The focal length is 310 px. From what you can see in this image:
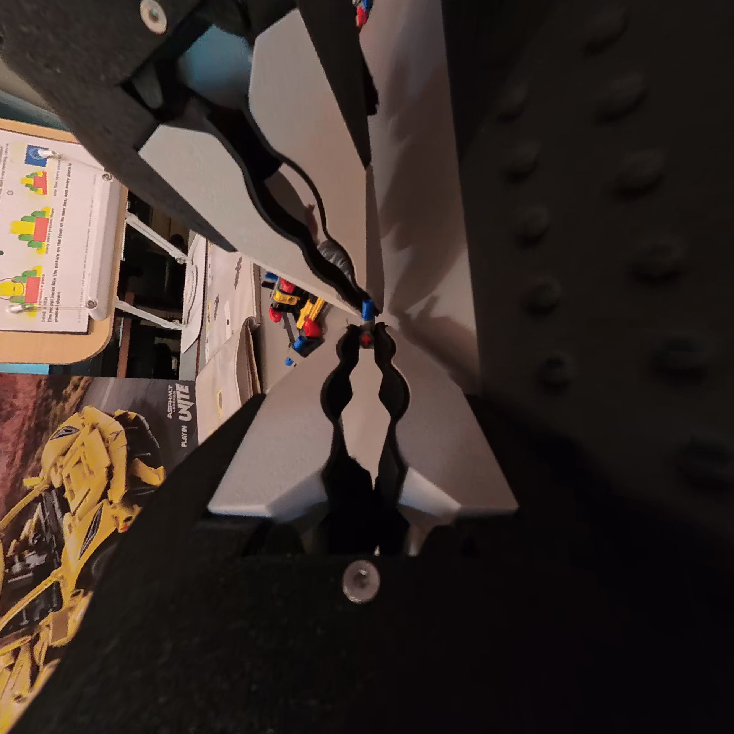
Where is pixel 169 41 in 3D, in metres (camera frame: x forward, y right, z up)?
(0.082, -0.053, 0.087)

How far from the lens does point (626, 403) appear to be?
69mm

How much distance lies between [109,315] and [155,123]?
17.50 inches

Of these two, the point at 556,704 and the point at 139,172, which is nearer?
the point at 556,704

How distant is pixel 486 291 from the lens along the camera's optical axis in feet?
0.331

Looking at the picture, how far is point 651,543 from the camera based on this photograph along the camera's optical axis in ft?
0.211

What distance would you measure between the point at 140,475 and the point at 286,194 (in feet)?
1.318

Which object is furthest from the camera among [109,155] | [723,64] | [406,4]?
[406,4]

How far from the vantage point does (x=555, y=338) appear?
3.24 inches

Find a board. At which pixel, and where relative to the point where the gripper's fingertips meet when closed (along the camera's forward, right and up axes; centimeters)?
[51, 238], offset (26.4, -42.7, 16.0)

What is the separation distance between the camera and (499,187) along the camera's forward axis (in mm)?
99

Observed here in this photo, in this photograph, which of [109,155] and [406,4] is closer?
[109,155]

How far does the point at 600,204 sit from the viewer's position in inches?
3.02

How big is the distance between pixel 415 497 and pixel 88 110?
14.2cm

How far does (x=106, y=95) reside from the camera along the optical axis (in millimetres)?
89

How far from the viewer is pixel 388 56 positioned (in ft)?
0.597

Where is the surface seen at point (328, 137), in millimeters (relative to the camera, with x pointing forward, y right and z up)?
(98, -12, 73)

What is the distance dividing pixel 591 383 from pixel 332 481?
2.62 inches
